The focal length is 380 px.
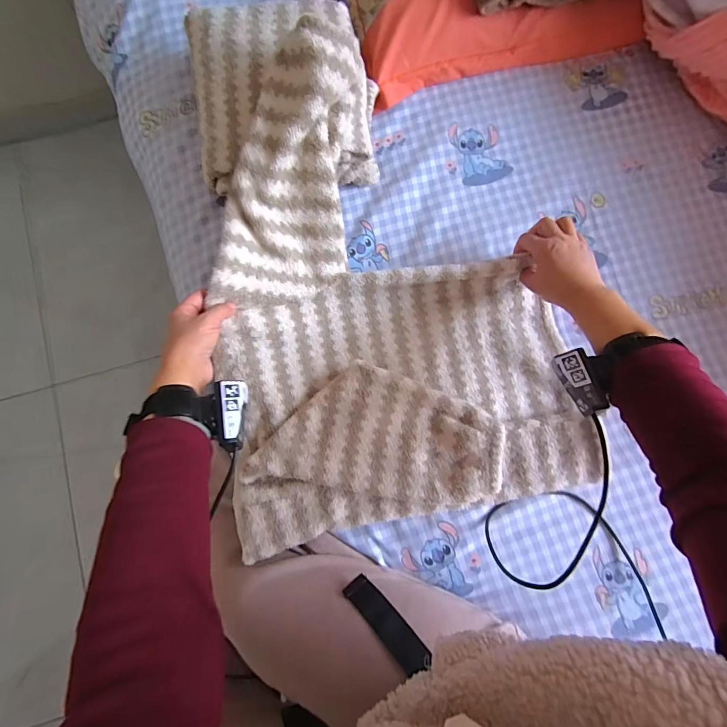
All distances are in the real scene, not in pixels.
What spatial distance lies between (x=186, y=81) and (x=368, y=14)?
299mm

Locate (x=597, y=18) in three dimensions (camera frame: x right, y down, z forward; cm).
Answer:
(38.6, -56.9, 61.0)

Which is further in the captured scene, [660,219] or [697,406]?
[660,219]

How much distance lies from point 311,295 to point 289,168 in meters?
0.17

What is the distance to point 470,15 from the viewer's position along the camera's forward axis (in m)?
0.57

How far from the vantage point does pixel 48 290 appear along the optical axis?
115.0 centimetres

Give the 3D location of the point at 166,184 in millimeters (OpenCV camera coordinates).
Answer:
(-304, -277, 581)

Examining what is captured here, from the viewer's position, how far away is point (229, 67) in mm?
508

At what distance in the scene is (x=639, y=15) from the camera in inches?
23.86

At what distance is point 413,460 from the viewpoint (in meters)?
0.50

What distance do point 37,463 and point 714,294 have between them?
1.78 meters

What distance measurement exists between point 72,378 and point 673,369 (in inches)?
52.03

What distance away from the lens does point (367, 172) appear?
56.8cm

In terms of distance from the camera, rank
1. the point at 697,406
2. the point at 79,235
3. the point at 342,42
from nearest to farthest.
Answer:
1. the point at 697,406
2. the point at 342,42
3. the point at 79,235

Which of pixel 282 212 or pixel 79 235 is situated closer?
pixel 282 212

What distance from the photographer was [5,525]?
1.21 metres

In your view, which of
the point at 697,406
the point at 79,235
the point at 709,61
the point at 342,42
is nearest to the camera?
the point at 697,406

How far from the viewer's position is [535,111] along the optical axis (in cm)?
63.3

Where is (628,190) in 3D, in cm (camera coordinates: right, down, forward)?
(43.3, -28.4, 61.5)

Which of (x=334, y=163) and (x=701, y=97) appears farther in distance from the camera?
(x=701, y=97)

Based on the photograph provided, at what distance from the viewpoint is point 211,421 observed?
14.91 inches

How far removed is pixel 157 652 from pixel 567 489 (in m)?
0.49

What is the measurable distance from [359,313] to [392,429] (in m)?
0.17
